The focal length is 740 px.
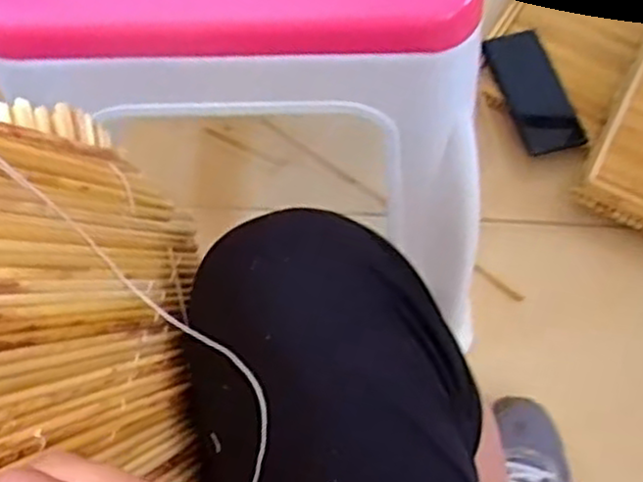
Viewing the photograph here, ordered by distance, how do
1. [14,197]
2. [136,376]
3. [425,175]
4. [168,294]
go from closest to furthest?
1. [14,197]
2. [136,376]
3. [168,294]
4. [425,175]

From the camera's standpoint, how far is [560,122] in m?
0.814

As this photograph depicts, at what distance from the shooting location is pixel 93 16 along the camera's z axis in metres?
0.369

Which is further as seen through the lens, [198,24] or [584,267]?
[584,267]

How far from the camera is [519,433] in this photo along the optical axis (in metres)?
0.669

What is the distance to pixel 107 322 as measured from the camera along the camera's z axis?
29.8 centimetres

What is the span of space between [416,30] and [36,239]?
0.666 ft

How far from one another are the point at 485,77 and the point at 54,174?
2.113ft

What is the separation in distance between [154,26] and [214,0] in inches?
1.27

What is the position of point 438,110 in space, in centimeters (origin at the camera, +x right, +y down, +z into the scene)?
(6.7, -7.4, 41.7)

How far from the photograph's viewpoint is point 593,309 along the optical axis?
0.759 metres

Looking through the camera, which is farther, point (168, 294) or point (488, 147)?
point (488, 147)

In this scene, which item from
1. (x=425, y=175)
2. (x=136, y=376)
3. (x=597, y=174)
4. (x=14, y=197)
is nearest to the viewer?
(x=14, y=197)

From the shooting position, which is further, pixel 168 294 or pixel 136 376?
pixel 168 294

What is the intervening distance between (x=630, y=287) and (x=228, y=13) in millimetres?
553

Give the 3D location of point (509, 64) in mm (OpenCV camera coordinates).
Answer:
(216, -203, 840)

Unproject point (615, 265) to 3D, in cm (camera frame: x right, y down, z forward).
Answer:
(30.7, 2.5, 75.9)

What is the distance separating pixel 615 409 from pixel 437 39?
517 millimetres

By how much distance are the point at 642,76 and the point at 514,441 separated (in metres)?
0.420

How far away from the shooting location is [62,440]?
25.1 cm

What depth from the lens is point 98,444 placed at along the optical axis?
27.3 centimetres

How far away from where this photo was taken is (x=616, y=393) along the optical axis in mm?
738

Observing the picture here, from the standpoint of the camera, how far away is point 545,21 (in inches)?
34.00
